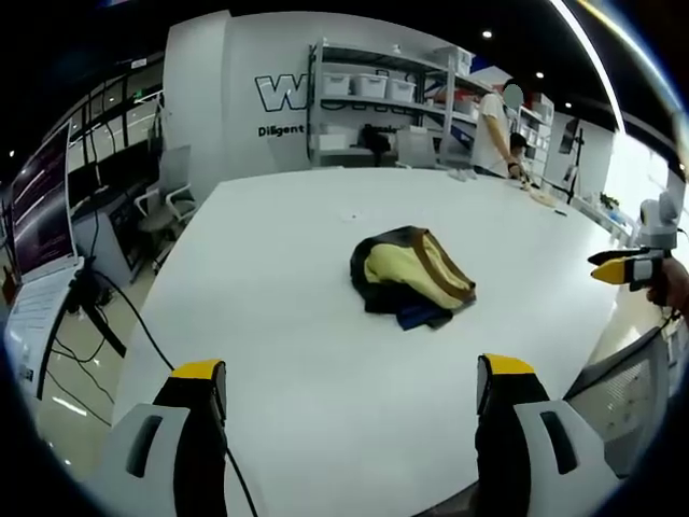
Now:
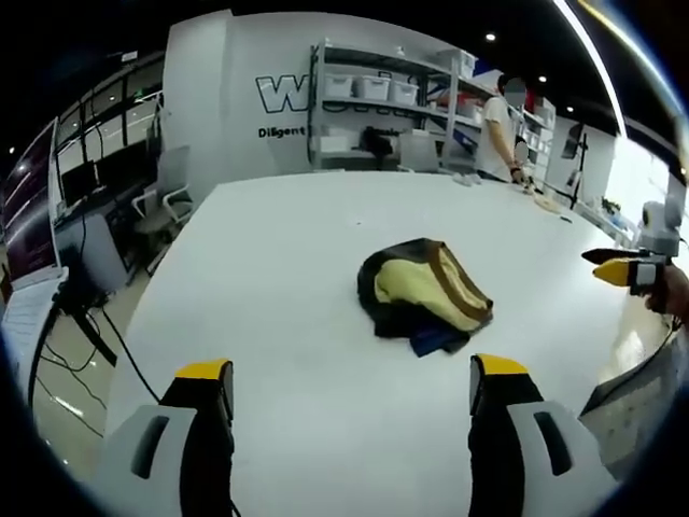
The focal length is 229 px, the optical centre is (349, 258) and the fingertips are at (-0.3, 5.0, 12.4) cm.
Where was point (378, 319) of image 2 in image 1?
[367, 297]
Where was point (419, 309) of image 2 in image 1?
[403, 287]
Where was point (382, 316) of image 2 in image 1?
[371, 294]
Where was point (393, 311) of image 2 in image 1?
[380, 290]
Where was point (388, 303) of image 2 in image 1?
[376, 283]
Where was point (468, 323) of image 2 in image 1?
[451, 302]
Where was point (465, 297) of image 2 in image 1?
[447, 278]
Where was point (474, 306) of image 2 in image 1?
[456, 286]
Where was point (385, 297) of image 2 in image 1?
[374, 278]
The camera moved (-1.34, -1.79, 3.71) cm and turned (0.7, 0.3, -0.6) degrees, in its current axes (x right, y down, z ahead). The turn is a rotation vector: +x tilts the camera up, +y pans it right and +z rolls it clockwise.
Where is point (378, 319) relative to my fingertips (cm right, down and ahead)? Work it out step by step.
Match in image 1: (367, 297)
Lens distortion: small
Corrected for the turn = (367, 297) rotated by (-0.7, -0.3, 0.6) degrees = (365, 300)
Disparity in y = 300 - 319 = -19 px
Pixels from centre = 300 - 258 = 42 px
Depth = (focal length * move down - pixels from centre * move ahead) / disparity = (229 * (-1.79) - 42 * 3.71) / (-19) = (-409.91 - 155.82) / (-19) = -565.73 / (-19) = 29.8 cm
Right of the camera ≈ 3.8 cm
Down from the camera ≈ 8.2 cm
From the fingertips = (right, down, depth) - fingertips = (3.8, 8.2, 29.8) - (-0.3, 5.0, 12.4) = (4.1, 3.2, 17.4) cm
Between the fingers? no
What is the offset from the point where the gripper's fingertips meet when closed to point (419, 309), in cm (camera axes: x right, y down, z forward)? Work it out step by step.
Match in image 1: (403, 287)
Lens distortion: small
Corrected for the turn = (403, 287) rotated by (-0.7, -0.3, 0.6) degrees = (402, 290)
Disparity in y = 290 - 309 = -19 px
Pixels from centre = 290 - 258 = 32 px
Depth = (focal length * move down - pixels from centre * move ahead) / disparity = (229 * (-1.79) - 32 * 3.71) / (-19) = (-409.91 - 118.72) / (-19) = -528.63 / (-19) = 27.8 cm
Right of the camera ≈ 8.9 cm
Down from the camera ≈ 6.6 cm
From the fingertips = (right, down, depth) - fingertips = (8.9, 6.6, 27.8) - (-0.3, 5.0, 12.4) = (9.2, 1.6, 15.4) cm
Between the fingers? no
